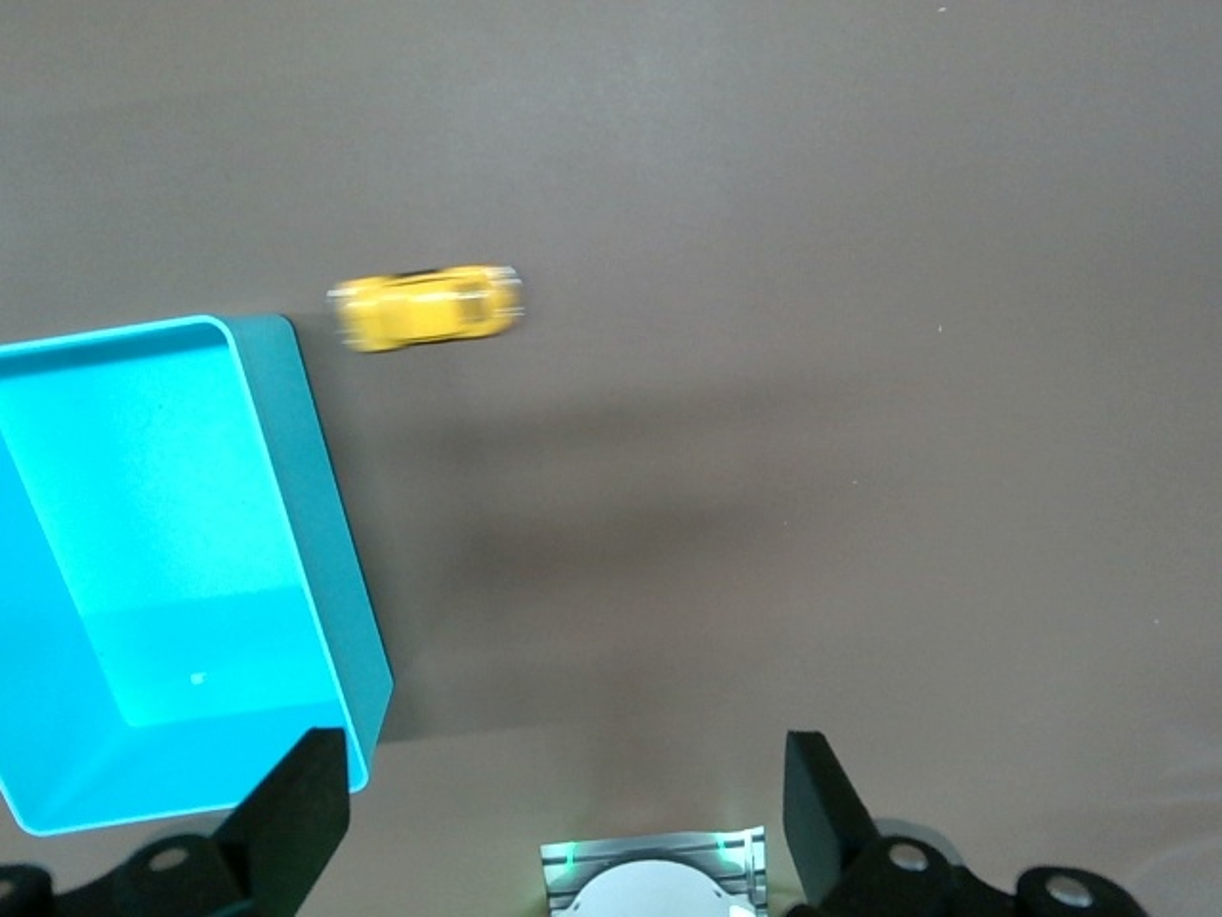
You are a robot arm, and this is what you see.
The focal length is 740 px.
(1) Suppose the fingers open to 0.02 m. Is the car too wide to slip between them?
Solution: Yes.
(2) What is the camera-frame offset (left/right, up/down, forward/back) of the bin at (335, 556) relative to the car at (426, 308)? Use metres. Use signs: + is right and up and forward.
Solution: [-0.061, -0.167, -0.001]
